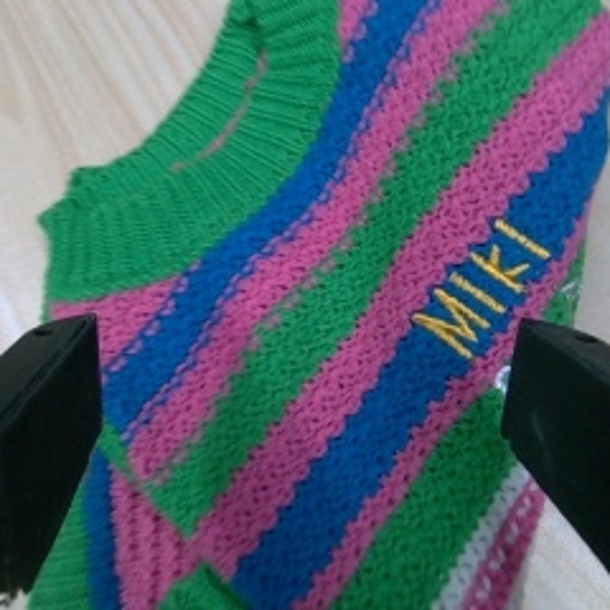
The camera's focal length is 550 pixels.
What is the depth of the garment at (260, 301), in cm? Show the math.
Actual size ≈ 12.3 cm
Opposite edges: (49, 294), (572, 312)
Size in the image = √((572 - 49)² + (312 - 294)²) = 523 px
Distance = focal length · actual size / size in the image = 550 · 12.3 / 523 = 12.9 cm
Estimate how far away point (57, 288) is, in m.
0.14
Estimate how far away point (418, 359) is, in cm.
12.8
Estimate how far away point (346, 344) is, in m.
0.13
